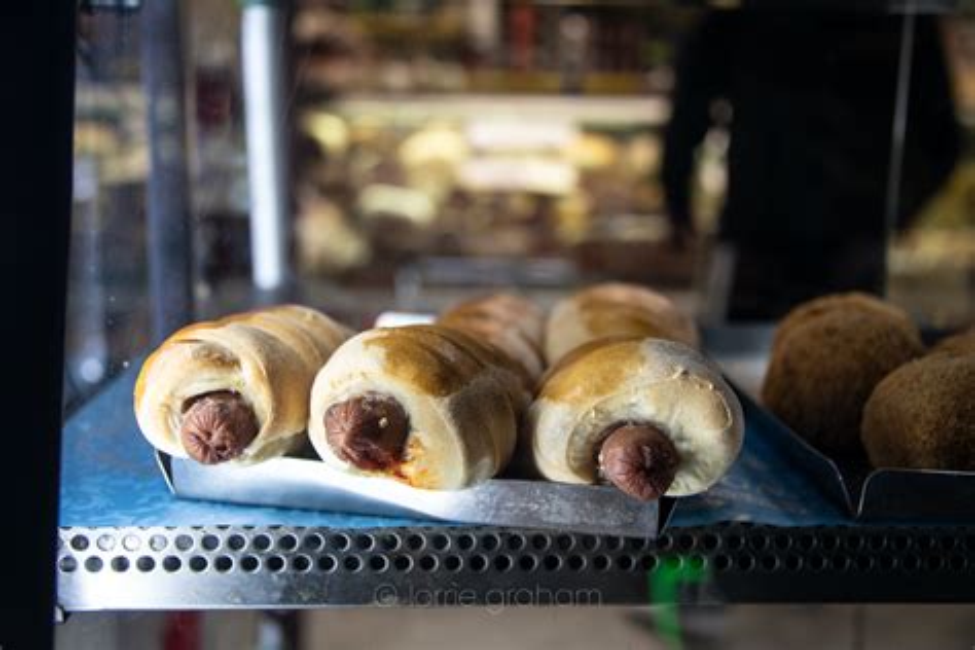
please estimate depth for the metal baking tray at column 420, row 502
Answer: About 23.2 inches
